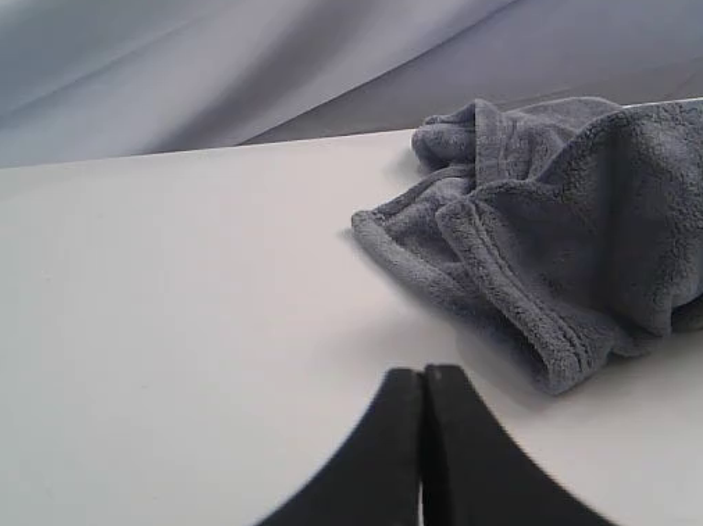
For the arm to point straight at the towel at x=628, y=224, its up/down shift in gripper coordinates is 0.033 metres down.
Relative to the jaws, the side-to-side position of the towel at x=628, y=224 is 0.107 metres right.
